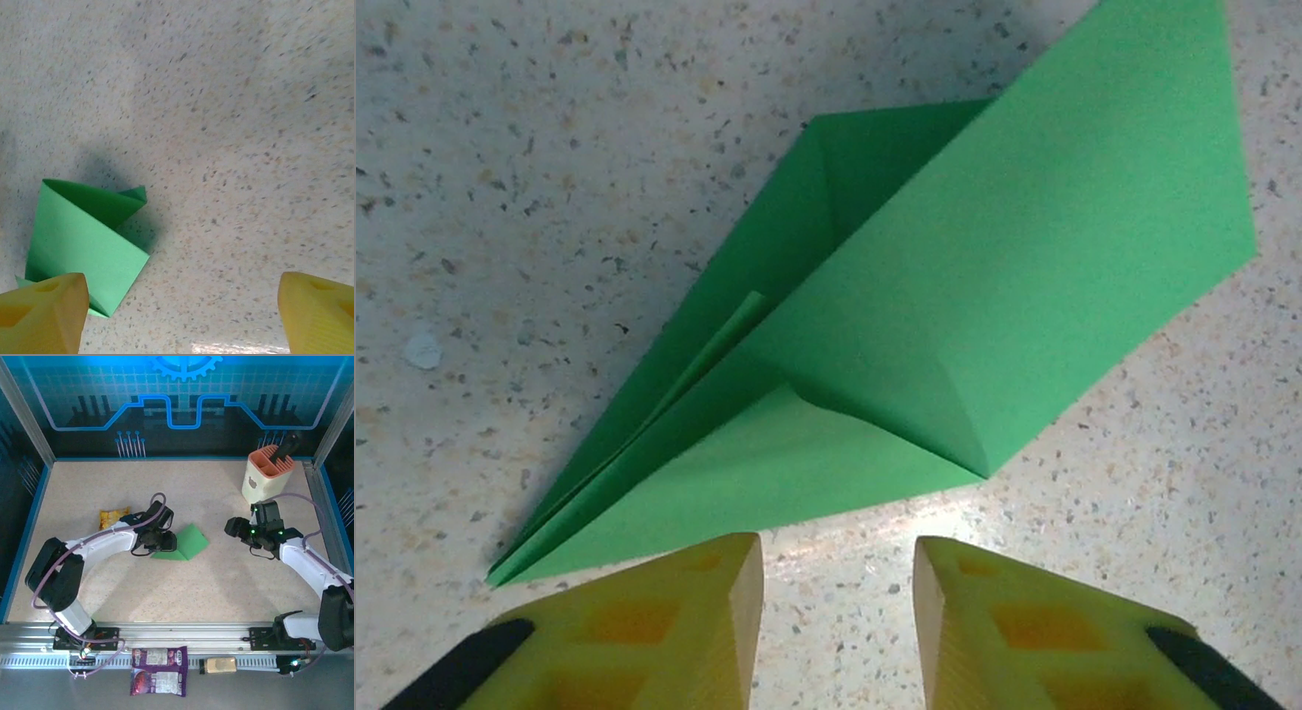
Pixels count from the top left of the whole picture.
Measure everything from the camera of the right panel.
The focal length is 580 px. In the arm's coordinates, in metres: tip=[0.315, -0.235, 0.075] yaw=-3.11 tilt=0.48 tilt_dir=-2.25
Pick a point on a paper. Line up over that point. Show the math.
Paper: at (948, 295)
Spot straight below the gripper: (777, 479)
Gap right in the picture: about 0.035 m
Gap up in the picture: about 0.043 m
Picture right, in the arm's axes = (cos(yaw), sin(yaw)) = (cos(-3.11), sin(-3.11)) = (-1.000, -0.032)
Picture up, in the arm's axes = (-sin(yaw), cos(yaw)) = (0.032, -1.000)
Move = gap right * picture right + gap up * picture up = 0.035 * (-1.000, -0.032) + 0.043 * (0.032, -1.000) = (-0.034, -0.044) m
New position = tip + move = (0.315, -0.235) + (-0.034, -0.044) = (0.281, -0.279) m
Length of the move = sqrt((-0.034)^2 + (-0.044)^2) = 0.056 m
Lined up to begin with (within 0.02 m)? 0.056 >= 0.02, so no
